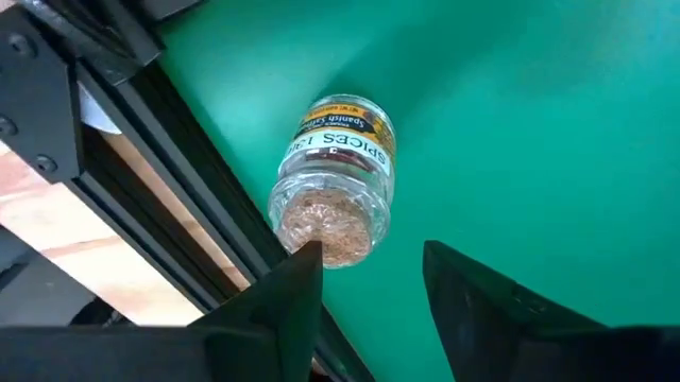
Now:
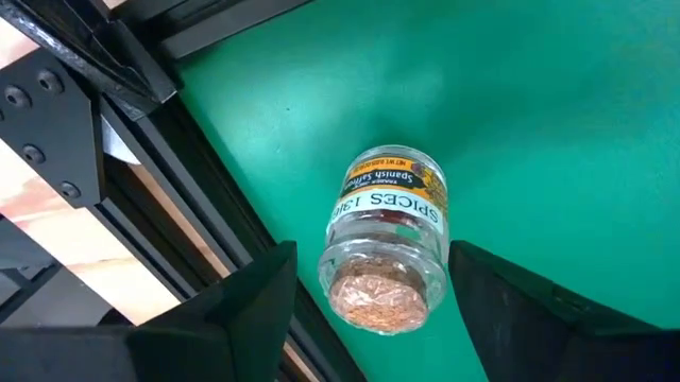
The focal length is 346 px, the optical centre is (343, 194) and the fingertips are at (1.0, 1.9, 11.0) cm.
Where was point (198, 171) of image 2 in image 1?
[180, 138]
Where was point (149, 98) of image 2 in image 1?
[131, 60]
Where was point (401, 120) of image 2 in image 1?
[359, 74]
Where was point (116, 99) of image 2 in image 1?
[95, 62]
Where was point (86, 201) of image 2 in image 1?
[63, 175]
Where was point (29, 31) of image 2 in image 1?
out of view
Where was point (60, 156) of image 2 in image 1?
[33, 127]
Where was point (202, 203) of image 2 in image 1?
[186, 171]
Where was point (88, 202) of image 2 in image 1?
[66, 176]
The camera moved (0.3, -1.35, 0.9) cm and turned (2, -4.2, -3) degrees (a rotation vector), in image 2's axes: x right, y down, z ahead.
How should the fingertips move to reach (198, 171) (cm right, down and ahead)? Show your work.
Same point in image 1: (180, 138)
Lens distortion: small
Without the rotation = (180, 138) rotated by (-2, 4.2, 3) degrees = (213, 144)
Shift in y = 144 − 171 = -27 px
Pixels from centre = 144 − 194 = -50 px
Depth = (focal length × move down − pixels from centre × move ahead) / shift = (346 × (-1.35) − (-50) × 0.9) / (-27) = (-467.1 − (-45)) / (-27) = -422.1 / (-27) = 15.6 cm
Right of the camera = (x − centre x) × depth / focal length = (198 − 343) × 15.6 / 346 = -6.5 cm
Down from the camera = (y − centre y) × depth / focal length = (171 − 194) × 15.6 / 346 = -1.0 cm
From the fingertips = (right, down, depth) − fingertips = (-6.5, -1.0, 15.6) − (1.0, 1.9, 11.0) = (-7.5, -2.9, 4.6) cm
If I closed now, would that point be between the fingertips? no
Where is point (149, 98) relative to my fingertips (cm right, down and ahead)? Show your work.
Same point in image 1: (131, 60)
Lens distortion: small
Without the rotation = (131, 60) rotated by (-2, 4.2, 3) degrees = (173, 69)
Shift in y = 69 − 98 = -29 px
Pixels from centre = 69 − 194 = -125 px
Depth = (focal length × move down − pixels from centre × move ahead) / shift = (346 × (-1.35) − (-125) × 0.9) / (-29) = (-467.1 − (-112.5)) / (-29) = -354.6 / (-29) = 12.2 cm
Right of the camera = (x − centre x) × depth / focal length = (149 − 343) × 12.2 / 346 = -6.8 cm
Down from the camera = (y − centre y) × depth / focal length = (98 − 194) × 12.2 / 346 = -3.4 cm
From the fingertips = (right, down, depth) − fingertips = (-6.8, -3.4, 12.2) − (1.0, 1.9, 11.0) = (-7.8, -5.3, 1.2) cm
If I closed now, would that point be between the fingertips? no
